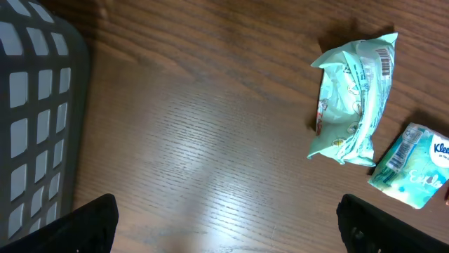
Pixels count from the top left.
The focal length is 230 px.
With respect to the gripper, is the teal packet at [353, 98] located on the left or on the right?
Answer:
right
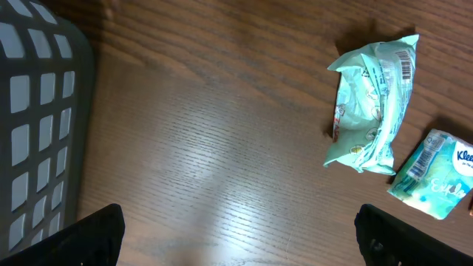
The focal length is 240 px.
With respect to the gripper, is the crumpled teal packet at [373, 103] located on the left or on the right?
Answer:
right
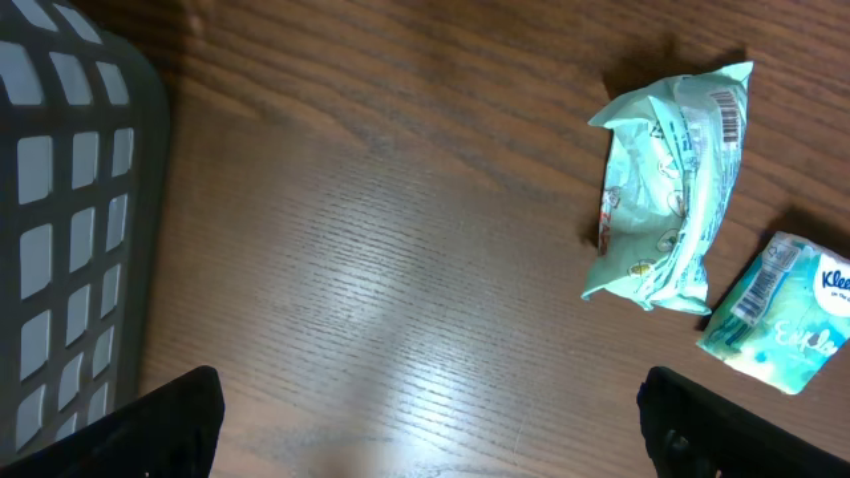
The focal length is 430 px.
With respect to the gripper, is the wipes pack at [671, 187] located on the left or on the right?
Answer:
right
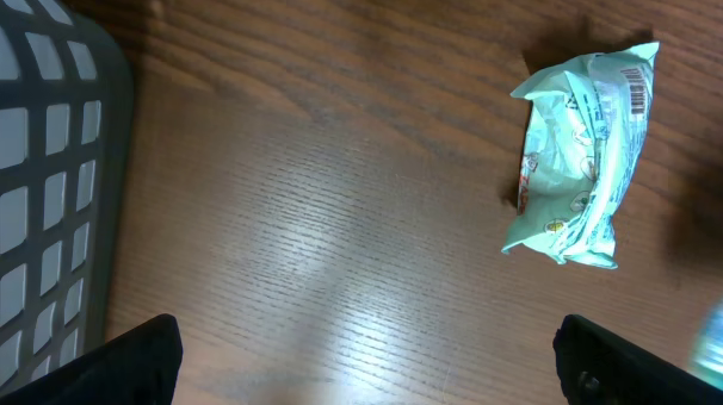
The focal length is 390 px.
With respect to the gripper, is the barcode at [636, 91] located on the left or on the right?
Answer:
right
